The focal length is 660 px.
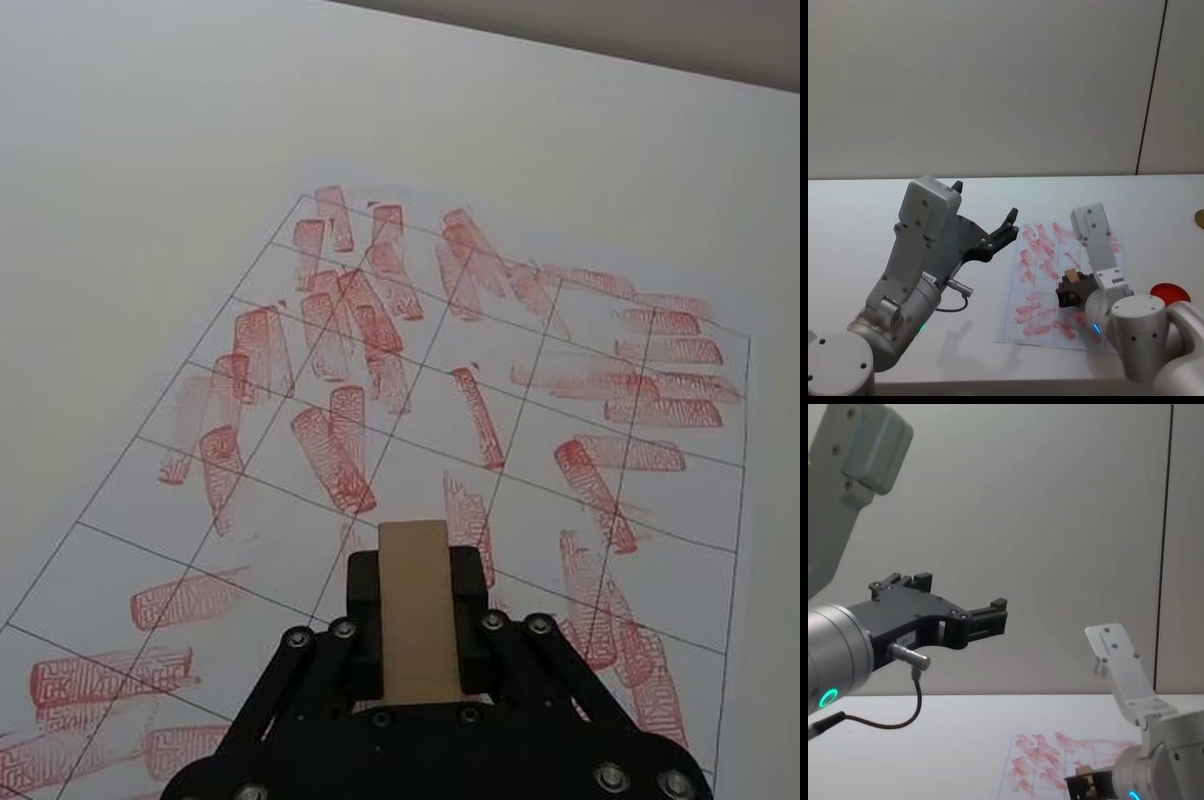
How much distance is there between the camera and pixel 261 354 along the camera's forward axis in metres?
0.23

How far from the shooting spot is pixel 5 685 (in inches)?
6.69

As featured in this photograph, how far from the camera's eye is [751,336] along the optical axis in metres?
0.26

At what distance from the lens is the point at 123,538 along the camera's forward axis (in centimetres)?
19.4

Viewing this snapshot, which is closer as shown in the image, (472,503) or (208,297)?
(472,503)

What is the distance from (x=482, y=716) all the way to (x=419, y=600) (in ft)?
0.12

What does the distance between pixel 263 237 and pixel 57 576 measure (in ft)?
0.49

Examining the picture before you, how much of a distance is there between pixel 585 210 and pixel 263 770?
26.1 cm

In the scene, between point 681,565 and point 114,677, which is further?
point 681,565

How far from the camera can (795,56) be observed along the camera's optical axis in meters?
0.36

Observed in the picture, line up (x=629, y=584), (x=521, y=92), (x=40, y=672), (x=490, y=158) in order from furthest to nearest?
(x=521, y=92)
(x=490, y=158)
(x=629, y=584)
(x=40, y=672)

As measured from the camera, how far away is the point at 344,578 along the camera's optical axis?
19.3cm

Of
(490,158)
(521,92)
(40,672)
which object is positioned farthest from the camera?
(521,92)

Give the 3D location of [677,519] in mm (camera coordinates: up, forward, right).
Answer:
(-39, 214, 90)

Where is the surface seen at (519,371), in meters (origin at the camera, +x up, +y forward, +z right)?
(0.011, 0.241, 0.044)

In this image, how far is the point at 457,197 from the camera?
0.954 feet

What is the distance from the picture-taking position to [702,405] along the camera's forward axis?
0.786ft

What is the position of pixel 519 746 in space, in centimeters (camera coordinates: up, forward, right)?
(-5.8, 11.0, 2.0)

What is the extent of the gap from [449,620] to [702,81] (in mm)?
349

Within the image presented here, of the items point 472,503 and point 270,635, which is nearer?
point 270,635

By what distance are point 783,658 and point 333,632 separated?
0.14 m

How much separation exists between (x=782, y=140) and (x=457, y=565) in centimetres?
31.1

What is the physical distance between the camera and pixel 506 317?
255 millimetres
